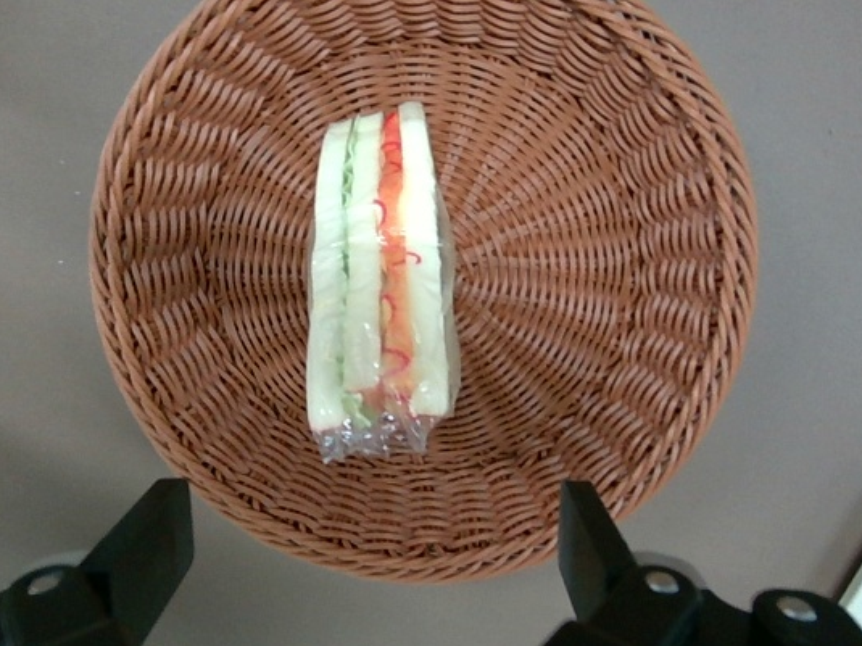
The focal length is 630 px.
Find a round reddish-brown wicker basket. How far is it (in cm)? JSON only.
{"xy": [616, 266], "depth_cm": 30.9}
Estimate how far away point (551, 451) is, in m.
0.319
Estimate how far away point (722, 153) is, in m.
0.258
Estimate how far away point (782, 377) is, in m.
0.333
